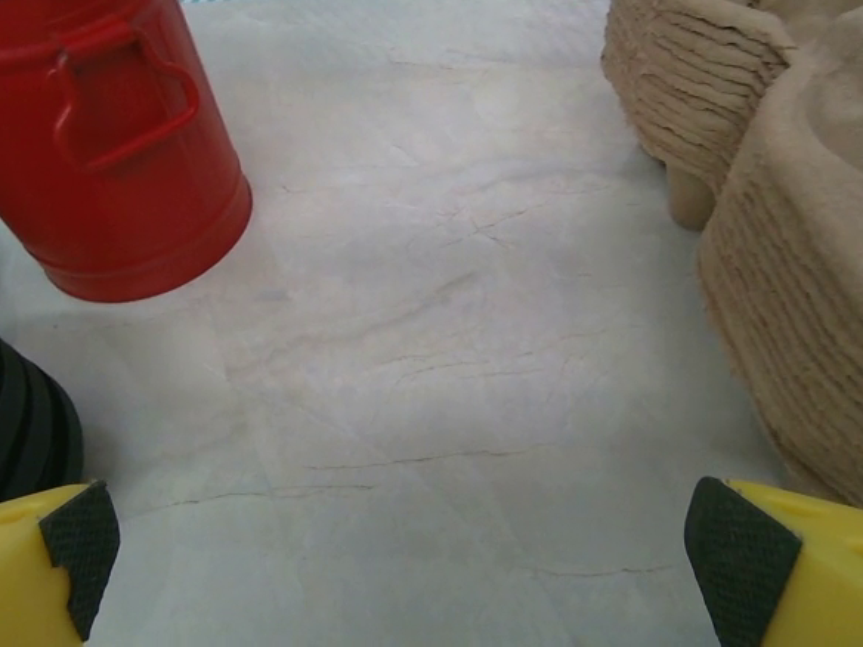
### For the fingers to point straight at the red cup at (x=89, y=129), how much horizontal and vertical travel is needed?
left: 8.9 cm, up: 4.2 cm

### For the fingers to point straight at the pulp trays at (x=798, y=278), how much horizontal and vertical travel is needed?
right: 7.7 cm, up: 2.6 cm

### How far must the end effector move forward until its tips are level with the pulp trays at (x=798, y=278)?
3.4 cm

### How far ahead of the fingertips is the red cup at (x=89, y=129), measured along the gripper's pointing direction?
10.2 cm

